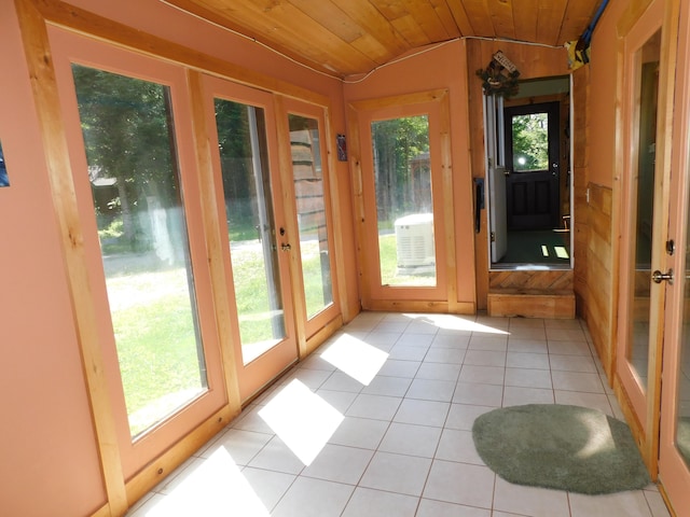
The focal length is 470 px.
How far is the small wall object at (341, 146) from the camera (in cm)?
449.6
